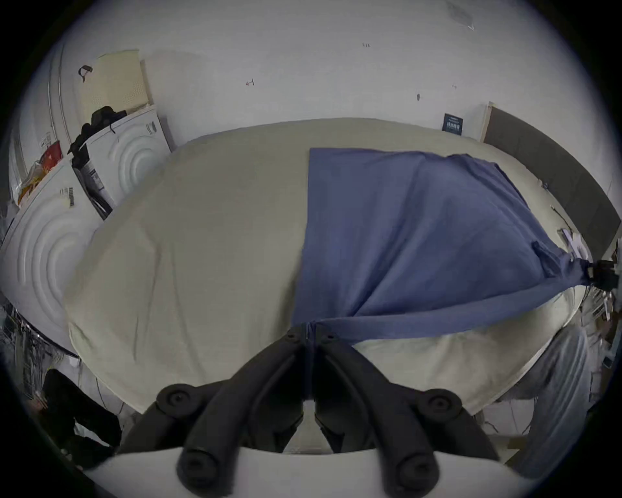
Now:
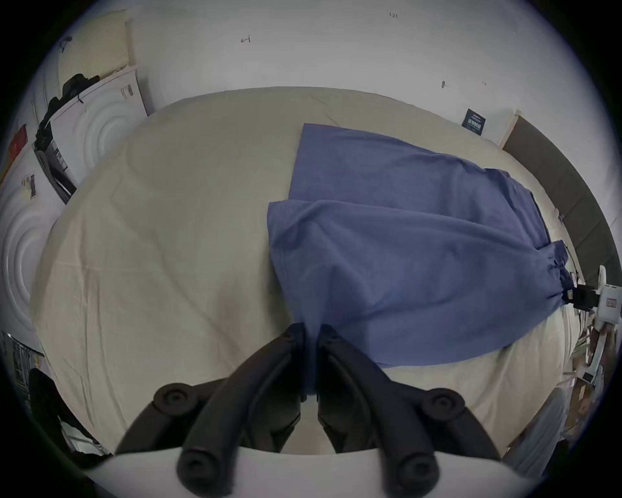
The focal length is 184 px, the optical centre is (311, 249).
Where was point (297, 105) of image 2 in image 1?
[302, 135]
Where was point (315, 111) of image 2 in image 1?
[316, 138]
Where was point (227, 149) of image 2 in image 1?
[262, 166]
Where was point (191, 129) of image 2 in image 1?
[226, 157]
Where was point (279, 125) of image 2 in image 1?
[294, 150]
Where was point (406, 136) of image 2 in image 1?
[384, 146]
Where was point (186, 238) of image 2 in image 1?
[251, 210]
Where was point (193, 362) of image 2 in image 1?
[261, 265]
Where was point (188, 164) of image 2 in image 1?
[236, 176]
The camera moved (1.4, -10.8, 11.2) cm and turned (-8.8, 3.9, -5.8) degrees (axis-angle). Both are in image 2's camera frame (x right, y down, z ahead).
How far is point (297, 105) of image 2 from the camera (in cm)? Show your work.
In image 1: (302, 135)
Lens distortion: too large to triangulate
Depth by eye ≈ 37.1 cm
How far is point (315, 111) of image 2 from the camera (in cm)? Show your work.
In image 1: (316, 138)
Lens distortion: too large to triangulate
Depth by eye ≈ 34.7 cm
